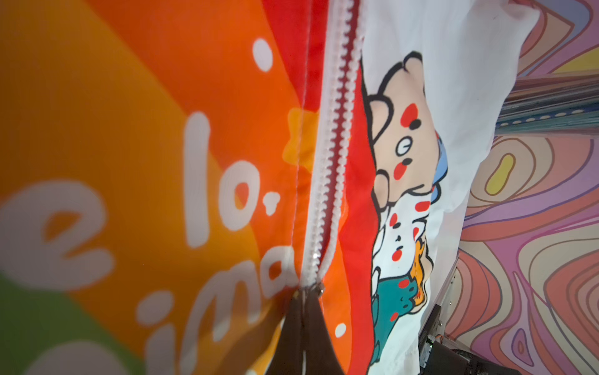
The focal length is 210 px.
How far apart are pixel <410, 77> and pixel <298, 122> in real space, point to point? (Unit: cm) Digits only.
7.1
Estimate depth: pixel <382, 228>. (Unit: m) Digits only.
0.135
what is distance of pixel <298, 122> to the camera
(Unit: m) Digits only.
0.074
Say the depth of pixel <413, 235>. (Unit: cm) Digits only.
17.1
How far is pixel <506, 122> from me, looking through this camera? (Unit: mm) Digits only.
331
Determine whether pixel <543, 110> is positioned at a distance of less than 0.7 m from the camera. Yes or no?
yes
